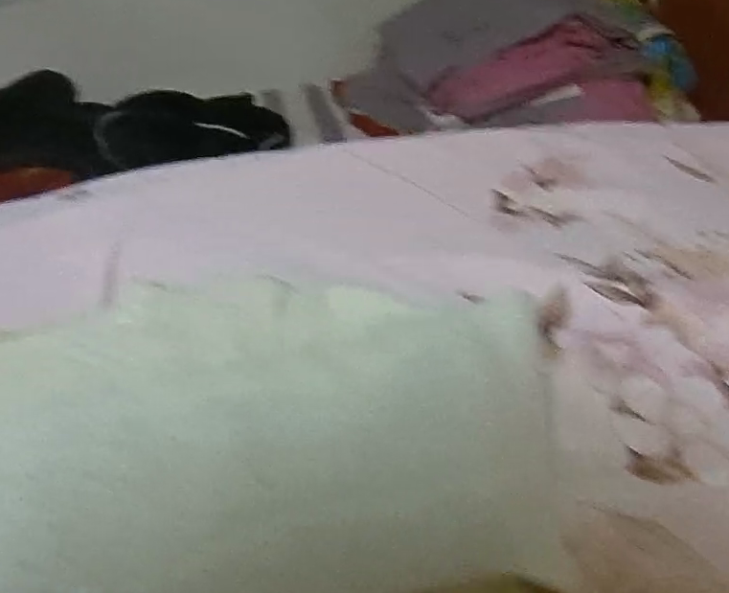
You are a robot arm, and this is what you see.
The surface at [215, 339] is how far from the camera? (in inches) I'd say 11.5 in.
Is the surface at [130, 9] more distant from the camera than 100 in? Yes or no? no
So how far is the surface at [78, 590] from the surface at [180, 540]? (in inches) Best guess: 1.4 in.
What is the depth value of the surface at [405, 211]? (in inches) I'd say 16.0 in.
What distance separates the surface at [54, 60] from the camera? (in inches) I'd estimate 68.9 in.
